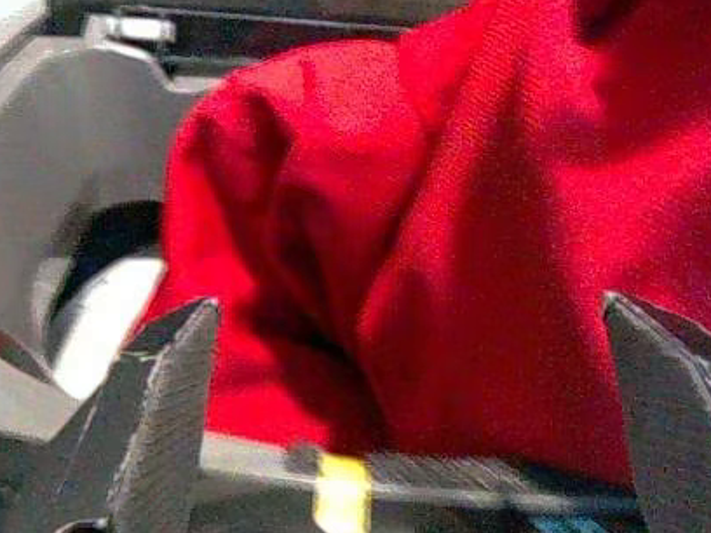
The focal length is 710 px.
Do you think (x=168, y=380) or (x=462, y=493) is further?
(x=462, y=493)

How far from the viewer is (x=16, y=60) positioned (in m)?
0.325

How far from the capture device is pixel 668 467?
0.090m

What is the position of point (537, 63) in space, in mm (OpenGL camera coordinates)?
(38, 43, -148)

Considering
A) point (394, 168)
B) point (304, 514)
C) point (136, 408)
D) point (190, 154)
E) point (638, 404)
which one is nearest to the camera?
point (136, 408)

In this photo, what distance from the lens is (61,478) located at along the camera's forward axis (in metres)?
0.072

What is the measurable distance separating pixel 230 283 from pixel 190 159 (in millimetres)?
56

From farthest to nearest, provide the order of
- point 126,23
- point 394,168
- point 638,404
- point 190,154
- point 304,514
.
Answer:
point 126,23 → point 190,154 → point 394,168 → point 304,514 → point 638,404

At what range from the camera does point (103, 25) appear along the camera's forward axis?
0.381 m

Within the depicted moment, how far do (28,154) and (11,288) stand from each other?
6.3 centimetres

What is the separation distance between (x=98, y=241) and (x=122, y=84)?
3.29 inches

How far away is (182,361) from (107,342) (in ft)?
0.866

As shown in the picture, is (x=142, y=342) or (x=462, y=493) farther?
(x=462, y=493)

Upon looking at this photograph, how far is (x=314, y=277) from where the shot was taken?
0.875 feet

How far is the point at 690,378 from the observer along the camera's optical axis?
8.5 centimetres

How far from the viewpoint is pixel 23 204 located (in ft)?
0.913

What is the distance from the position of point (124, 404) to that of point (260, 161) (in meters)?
0.203

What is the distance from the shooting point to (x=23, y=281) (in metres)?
0.272

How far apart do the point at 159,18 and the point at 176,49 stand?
0.020m

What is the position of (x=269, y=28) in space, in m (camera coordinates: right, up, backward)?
(-0.049, 0.134, -0.393)

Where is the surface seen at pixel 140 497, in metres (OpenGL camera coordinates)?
(-0.022, -0.024, -0.074)

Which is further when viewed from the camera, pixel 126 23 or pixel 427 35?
pixel 126 23

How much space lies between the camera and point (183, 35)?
0.387 meters
